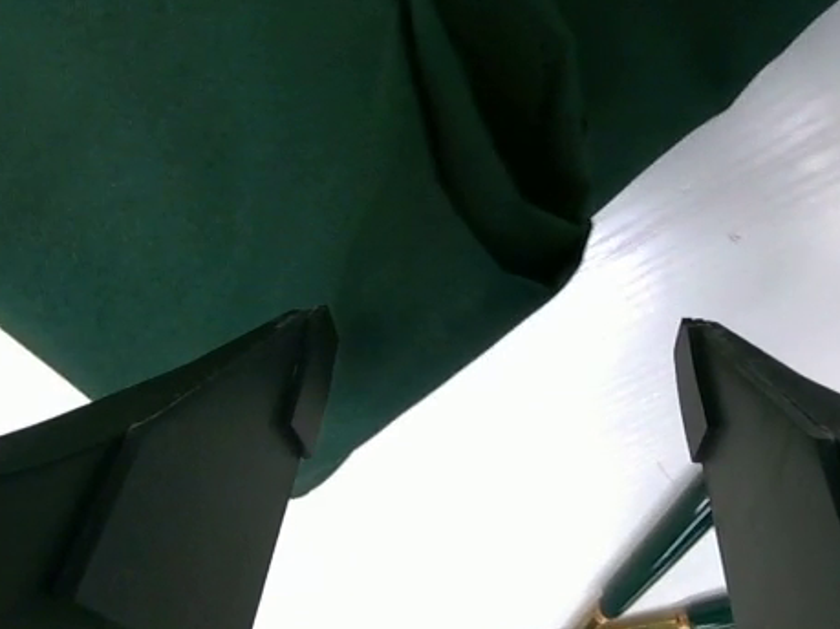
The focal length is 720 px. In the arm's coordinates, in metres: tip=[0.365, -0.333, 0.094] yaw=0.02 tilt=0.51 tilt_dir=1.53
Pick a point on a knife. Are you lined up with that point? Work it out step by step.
Knife: pixel (705, 615)
Where the gripper would land: (499, 332)
Offset right in the image ≈ 0.081 m
Offset up in the image ≈ -0.174 m
Image right, in the arm's axes = (cos(yaw), sin(yaw)) = (cos(0.02), sin(0.02)) = (1.000, 0.020)
Image up, in the arm's axes = (-sin(yaw), cos(yaw)) = (-0.020, 1.000)
Move = offset right × image right + offset up × image up = 0.081 × (1.000, 0.020) + (-0.174) × (-0.020, 1.000) = (0.084, -0.172) m
New position = tip + move = (0.365, -0.333) + (0.084, -0.172) = (0.449, -0.505) m
Length of the move = √(0.084² + (-0.172)²) = 0.191 m
Lined up (within 0.02 m)? 0.191 ≥ 0.02, so no
